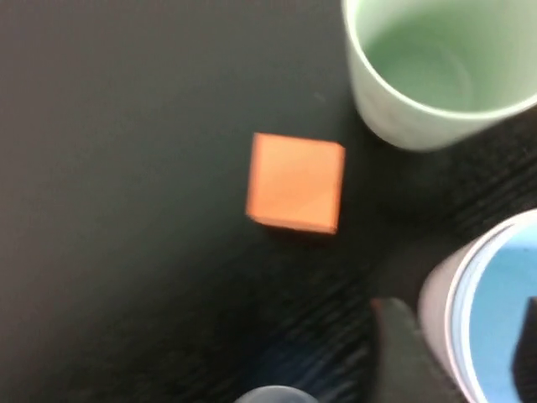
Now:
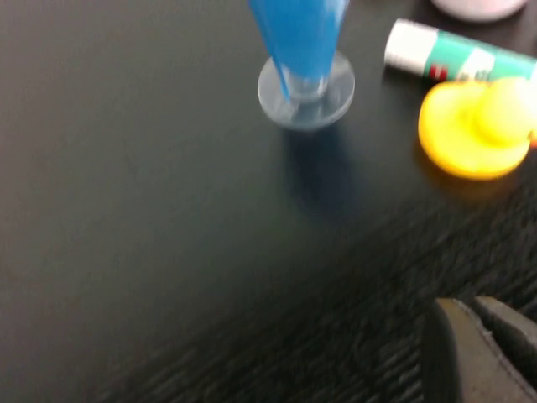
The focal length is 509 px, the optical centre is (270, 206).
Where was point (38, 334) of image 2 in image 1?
out of view
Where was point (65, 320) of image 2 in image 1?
out of view
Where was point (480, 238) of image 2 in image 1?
out of view
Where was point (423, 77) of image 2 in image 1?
out of view
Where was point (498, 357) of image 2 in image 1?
on the gripper
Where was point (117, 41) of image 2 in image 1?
[55, 331]
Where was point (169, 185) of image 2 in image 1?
out of view
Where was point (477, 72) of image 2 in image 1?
out of view
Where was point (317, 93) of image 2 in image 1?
out of view
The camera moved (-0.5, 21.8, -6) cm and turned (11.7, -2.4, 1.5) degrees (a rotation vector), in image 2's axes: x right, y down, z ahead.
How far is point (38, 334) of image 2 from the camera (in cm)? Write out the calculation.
In image 1: out of view, so can't triangulate
Depth ≈ 23.7 cm
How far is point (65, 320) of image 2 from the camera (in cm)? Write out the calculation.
In image 1: out of view, so can't triangulate
Depth ≈ 23.8 cm
